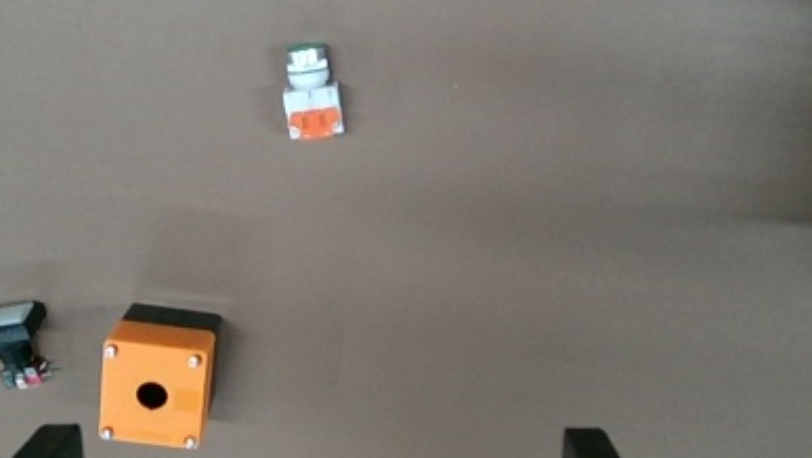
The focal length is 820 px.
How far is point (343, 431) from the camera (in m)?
0.645
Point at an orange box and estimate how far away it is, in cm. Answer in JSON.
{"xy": [160, 351], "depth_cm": 56.0}
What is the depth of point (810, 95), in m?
0.582
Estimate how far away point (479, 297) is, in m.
0.618
